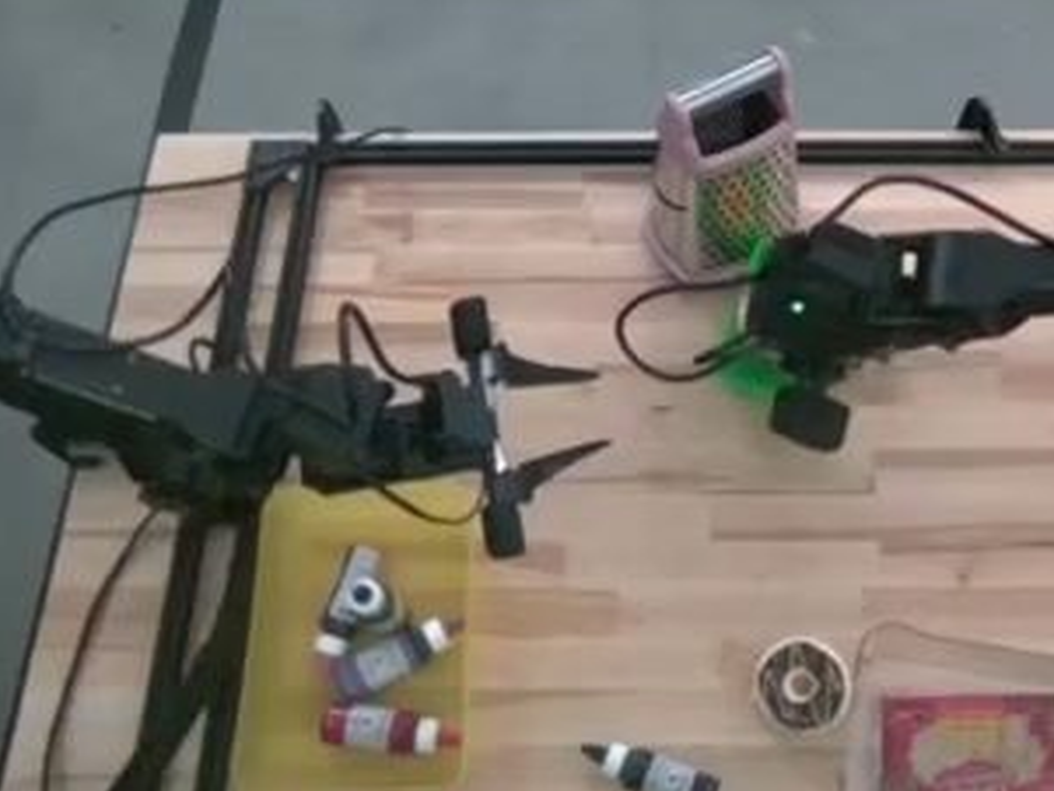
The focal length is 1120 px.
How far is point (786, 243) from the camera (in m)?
0.819
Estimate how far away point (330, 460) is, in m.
0.716
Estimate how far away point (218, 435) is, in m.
0.756
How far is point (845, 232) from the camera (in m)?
0.942
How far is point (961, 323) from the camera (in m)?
0.760
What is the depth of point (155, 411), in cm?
74.4
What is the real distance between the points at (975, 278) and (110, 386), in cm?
57.9
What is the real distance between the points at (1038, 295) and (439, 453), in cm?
41.0
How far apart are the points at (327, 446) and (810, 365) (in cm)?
40.4
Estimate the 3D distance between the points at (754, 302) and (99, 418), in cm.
50.7
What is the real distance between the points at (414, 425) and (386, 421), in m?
0.020
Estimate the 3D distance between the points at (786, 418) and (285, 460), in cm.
37.7
